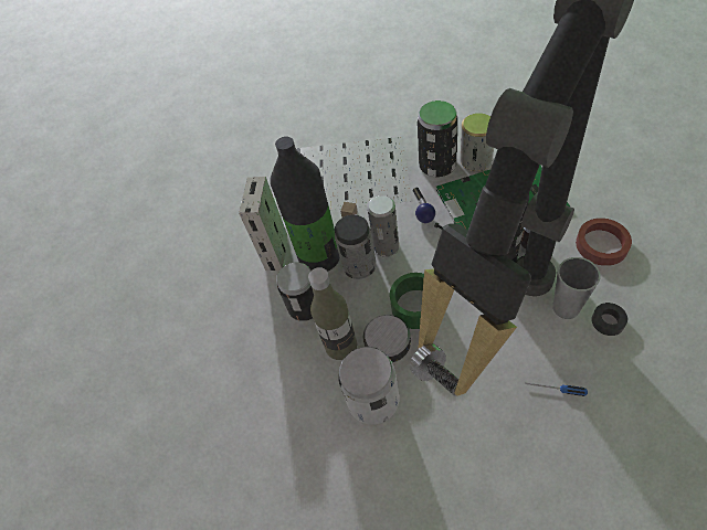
Of the cup seen at (x=577, y=278) and the bolt seen at (x=433, y=367), the shallower in depth is the bolt.
The estimated depth of the box seen at (x=264, y=223) from the camera is 40 inches.
The 3D distance between the box seen at (x=264, y=223) and the cup seen at (x=577, y=278) comes to 23 inches.
The depth at the point at (x=410, y=314) is 38 inches.
Of the point at (x=438, y=256) and the point at (x=250, y=184), the one sitting further away is the point at (x=250, y=184).
